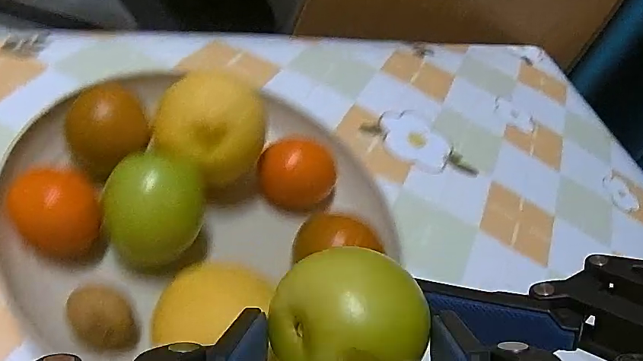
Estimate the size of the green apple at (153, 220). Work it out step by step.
Actual size ≈ 4.8 cm
Edges: (153, 153), (153, 267)
Apparent size = 267 − 153 = 114 px
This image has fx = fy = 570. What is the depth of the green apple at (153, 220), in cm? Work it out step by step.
Distance from the camera = focal length × actual size ÷ apparent size = 570 × 4.8 ÷ 114 = 24.0 cm
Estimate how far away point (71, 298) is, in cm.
20.4
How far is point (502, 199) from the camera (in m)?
0.381
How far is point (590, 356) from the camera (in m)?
0.308
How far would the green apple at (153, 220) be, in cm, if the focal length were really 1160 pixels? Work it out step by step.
Distance from the camera = focal length × actual size ÷ apparent size = 1160 × 4.8 ÷ 114 = 48.8 cm
